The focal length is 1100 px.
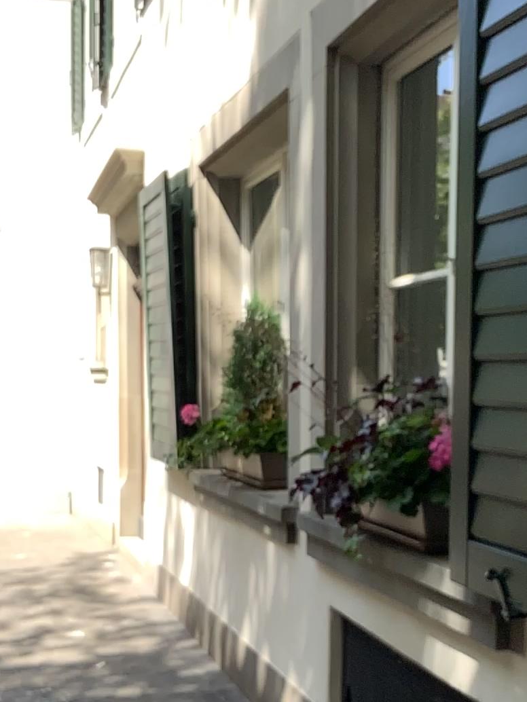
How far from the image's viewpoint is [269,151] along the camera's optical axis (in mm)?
4804

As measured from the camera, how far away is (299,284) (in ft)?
12.2

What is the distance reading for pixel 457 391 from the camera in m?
2.40

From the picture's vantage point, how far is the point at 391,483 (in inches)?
113

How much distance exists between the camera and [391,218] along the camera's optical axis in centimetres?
362

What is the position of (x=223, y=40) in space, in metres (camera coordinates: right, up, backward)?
(-0.17, 1.35, -4.92)

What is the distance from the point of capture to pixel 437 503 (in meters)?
2.72

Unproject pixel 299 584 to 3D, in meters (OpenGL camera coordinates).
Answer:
(0.13, -0.82, -3.81)

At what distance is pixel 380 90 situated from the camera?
143 inches

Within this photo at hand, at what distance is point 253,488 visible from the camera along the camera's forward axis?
4.45m

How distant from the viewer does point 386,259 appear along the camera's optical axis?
3.60m
